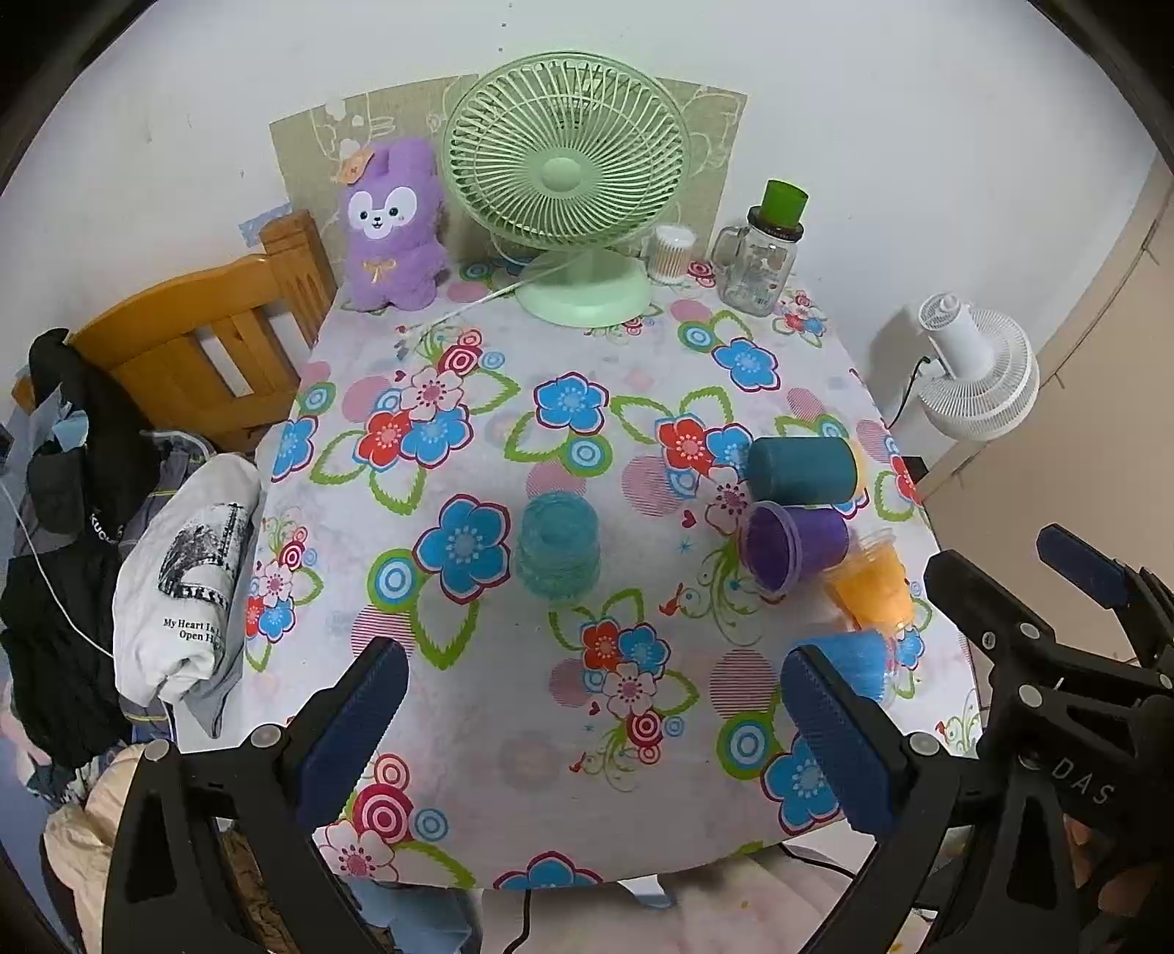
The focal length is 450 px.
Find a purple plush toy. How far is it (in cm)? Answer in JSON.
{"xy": [392, 227], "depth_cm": 41.1}
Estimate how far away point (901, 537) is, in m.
0.401
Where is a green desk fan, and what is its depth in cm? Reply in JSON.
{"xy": [569, 183], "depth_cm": 30.2}
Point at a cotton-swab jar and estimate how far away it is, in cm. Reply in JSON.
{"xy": [670, 253], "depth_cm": 51.6}
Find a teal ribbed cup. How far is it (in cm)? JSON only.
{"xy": [557, 545], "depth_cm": 29.2}
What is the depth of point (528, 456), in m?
0.413
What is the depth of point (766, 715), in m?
0.317
